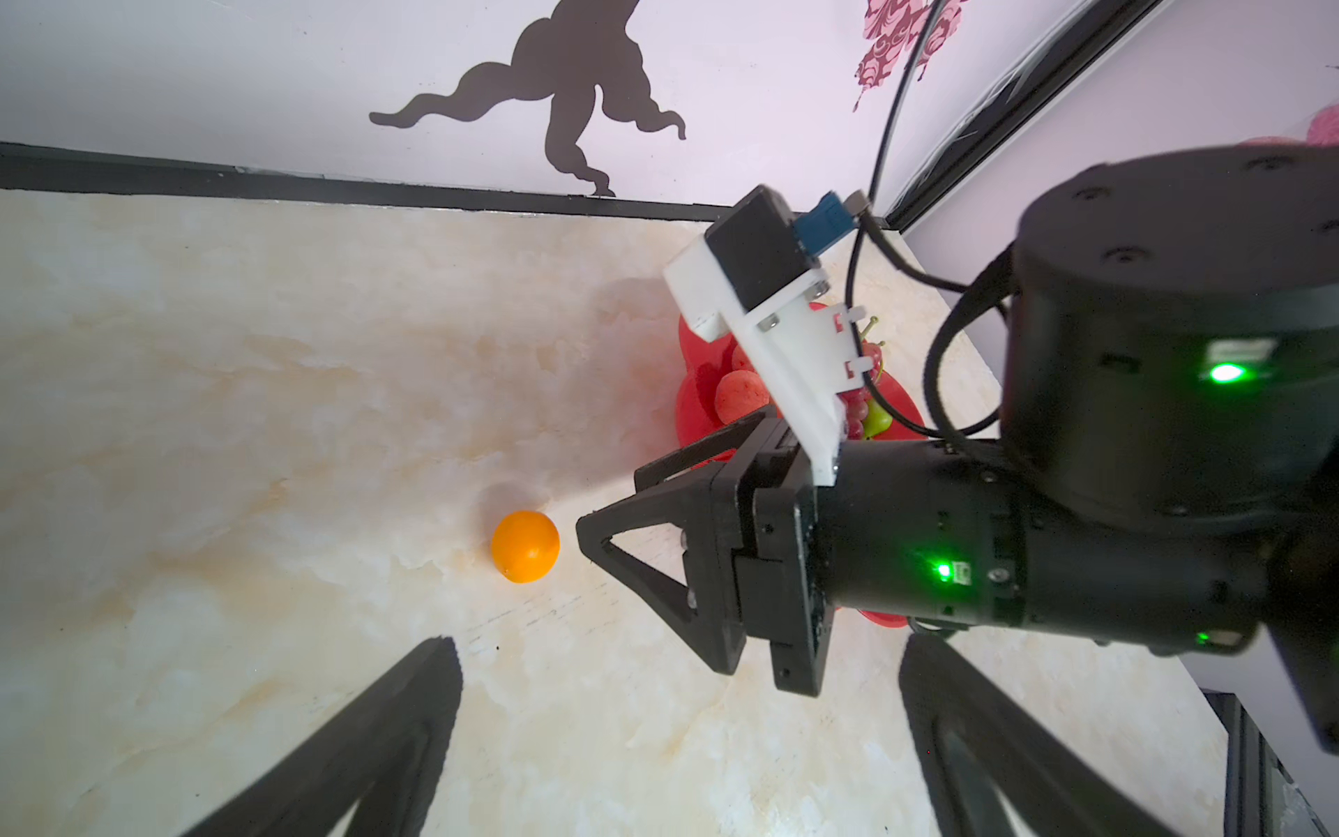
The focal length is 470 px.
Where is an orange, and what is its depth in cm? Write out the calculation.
Location: (527, 533)
Opposite edges: (501, 522), (550, 570)
Span in pixels = √((550 - 501)² + (570 - 522)²) = 69 px
Real span ≈ 3.2 cm
Distance = focal length × real span / span in pixels = 470 × 3.2 / 69 = 21.8 cm
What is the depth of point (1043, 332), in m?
0.101
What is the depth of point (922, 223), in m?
0.768
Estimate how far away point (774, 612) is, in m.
0.142
